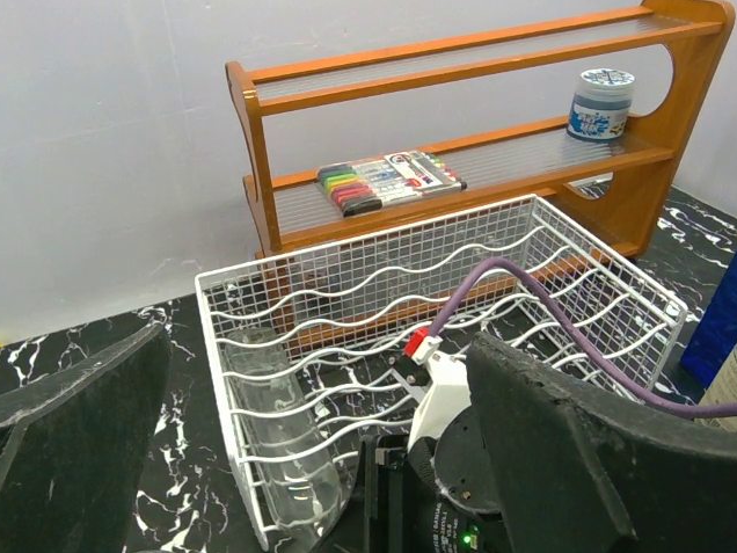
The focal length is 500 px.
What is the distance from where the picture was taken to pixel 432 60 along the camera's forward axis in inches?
19.27

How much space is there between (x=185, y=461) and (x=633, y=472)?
47.5 centimetres

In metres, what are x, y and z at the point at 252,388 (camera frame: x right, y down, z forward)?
(-0.126, 0.122, 0.533)

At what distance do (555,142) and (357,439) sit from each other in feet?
1.450

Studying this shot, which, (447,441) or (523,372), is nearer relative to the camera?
(523,372)

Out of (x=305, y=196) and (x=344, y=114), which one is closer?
(x=305, y=196)

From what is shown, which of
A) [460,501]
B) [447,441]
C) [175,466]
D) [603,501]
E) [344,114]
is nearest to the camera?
[603,501]

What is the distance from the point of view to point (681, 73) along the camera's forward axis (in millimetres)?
572

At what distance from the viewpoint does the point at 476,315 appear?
0.625 meters

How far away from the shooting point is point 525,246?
57.9 cm

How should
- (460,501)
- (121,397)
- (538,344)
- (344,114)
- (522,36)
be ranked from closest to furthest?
(121,397) < (460,501) < (522,36) < (538,344) < (344,114)

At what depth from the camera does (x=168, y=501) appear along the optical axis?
0.436 m

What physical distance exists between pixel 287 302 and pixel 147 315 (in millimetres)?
245

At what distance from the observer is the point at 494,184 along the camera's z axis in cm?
56.1

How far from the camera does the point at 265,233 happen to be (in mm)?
487

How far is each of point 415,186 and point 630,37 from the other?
0.800 ft

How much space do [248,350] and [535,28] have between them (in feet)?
1.504

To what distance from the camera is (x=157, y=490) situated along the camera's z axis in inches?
17.46

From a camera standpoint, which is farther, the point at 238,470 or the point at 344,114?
the point at 344,114

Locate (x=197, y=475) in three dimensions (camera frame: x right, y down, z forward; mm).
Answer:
(-161, 188, 457)

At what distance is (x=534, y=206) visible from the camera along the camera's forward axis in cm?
55.5

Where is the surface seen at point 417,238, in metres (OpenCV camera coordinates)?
(0.050, -0.039, 0.525)

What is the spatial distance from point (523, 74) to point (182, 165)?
491 mm
